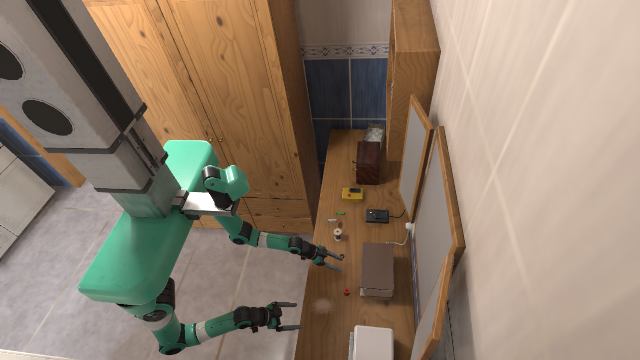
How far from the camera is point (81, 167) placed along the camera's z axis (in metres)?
0.718

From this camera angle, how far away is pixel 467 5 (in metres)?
0.752

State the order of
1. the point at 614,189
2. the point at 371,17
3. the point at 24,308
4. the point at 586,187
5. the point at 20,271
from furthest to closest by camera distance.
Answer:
1. the point at 20,271
2. the point at 24,308
3. the point at 371,17
4. the point at 586,187
5. the point at 614,189

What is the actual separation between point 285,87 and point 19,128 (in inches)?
98.98

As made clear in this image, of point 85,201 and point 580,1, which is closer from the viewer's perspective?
point 580,1

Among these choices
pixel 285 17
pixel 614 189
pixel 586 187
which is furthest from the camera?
pixel 285 17

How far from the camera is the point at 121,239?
2.728ft

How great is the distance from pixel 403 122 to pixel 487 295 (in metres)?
0.812

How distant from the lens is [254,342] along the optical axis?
2.125 metres

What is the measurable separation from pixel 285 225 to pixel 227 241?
531mm

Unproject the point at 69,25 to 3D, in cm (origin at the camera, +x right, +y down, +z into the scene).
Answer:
(-42.0, -25.9, 54.9)

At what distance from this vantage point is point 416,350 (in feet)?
2.882

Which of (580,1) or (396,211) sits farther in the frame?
(396,211)

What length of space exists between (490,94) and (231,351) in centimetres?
215.3

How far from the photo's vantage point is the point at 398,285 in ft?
4.883

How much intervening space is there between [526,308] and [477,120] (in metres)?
0.367

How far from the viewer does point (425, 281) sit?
1.057m

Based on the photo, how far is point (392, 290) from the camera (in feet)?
4.481

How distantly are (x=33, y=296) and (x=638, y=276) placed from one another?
11.146 ft

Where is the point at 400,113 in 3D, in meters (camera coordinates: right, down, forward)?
(0.302, -0.249, 1.229)

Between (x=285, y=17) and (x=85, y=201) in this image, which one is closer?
(x=285, y=17)

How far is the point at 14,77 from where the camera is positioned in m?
0.532

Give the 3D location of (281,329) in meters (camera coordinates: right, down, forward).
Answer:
(-0.144, 0.560, 1.228)
